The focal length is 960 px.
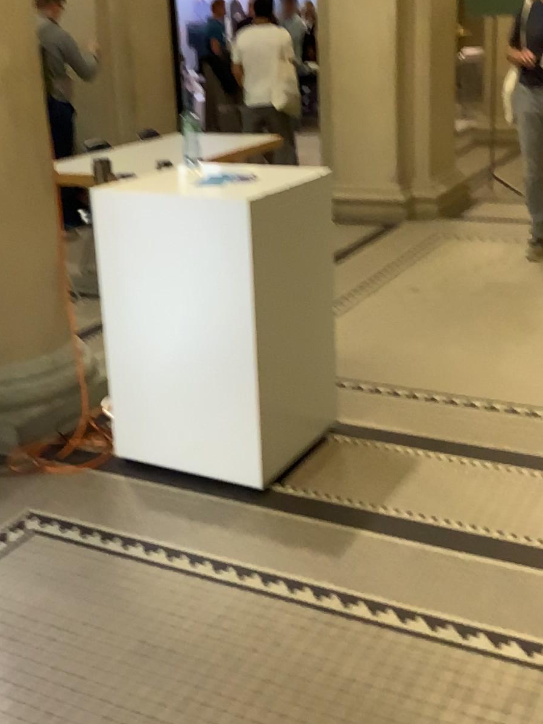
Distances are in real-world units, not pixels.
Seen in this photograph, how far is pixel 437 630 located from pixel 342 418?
138 cm

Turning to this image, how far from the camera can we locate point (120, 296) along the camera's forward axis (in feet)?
10.6

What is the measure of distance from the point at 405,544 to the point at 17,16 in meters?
2.27

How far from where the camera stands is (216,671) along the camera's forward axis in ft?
7.83

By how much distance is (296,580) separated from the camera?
2737mm

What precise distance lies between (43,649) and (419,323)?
2.81 m

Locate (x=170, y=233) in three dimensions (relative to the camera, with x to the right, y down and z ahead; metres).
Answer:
(-0.32, -0.41, 3.05)

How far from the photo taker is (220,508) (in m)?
3.15

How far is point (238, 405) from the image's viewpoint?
3.14 meters

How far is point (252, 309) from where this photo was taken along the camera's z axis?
9.85ft

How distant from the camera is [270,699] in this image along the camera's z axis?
2.29 meters

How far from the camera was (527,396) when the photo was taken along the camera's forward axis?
390cm

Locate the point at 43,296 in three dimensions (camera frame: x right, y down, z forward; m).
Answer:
(-0.90, -0.26, 3.78)

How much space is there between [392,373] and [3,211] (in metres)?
1.76

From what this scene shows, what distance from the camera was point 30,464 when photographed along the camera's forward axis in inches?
138

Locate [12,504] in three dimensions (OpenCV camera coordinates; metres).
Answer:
(-0.86, 0.47, 3.23)
